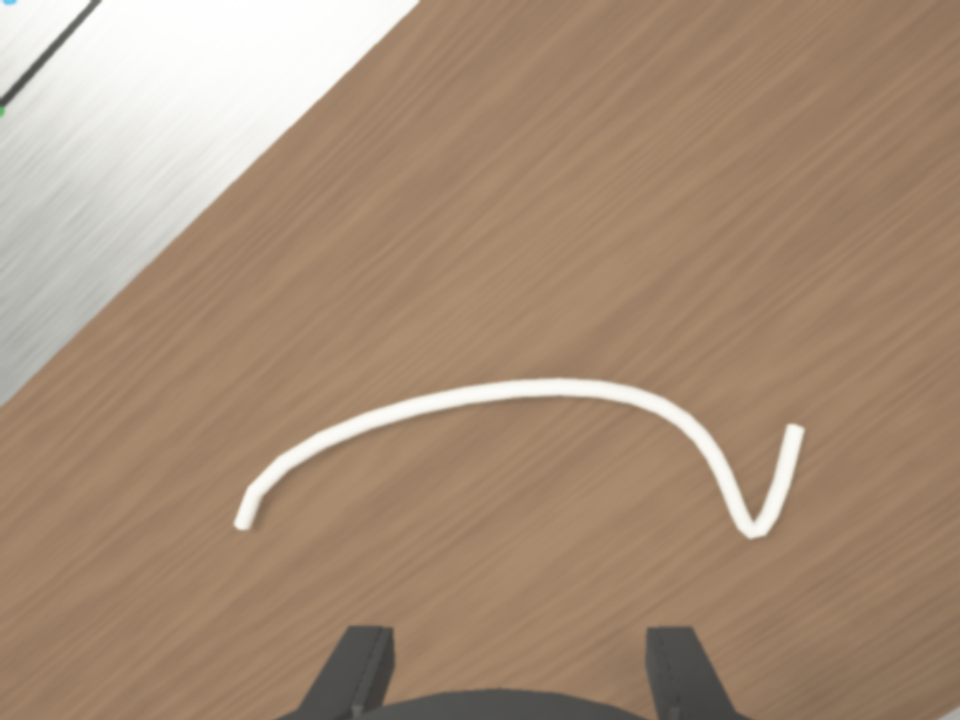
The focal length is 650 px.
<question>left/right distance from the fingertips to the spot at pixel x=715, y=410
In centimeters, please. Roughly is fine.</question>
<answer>7 cm to the right</answer>
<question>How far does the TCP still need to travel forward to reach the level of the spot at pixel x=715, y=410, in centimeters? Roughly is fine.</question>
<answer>roughly 10 cm</answer>
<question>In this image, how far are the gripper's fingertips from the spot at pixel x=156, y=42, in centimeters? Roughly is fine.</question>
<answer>roughly 22 cm</answer>
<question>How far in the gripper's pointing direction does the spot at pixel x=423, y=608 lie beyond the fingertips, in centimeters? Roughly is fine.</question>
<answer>roughly 10 cm</answer>
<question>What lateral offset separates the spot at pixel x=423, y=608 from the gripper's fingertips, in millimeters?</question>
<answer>41 mm to the left</answer>
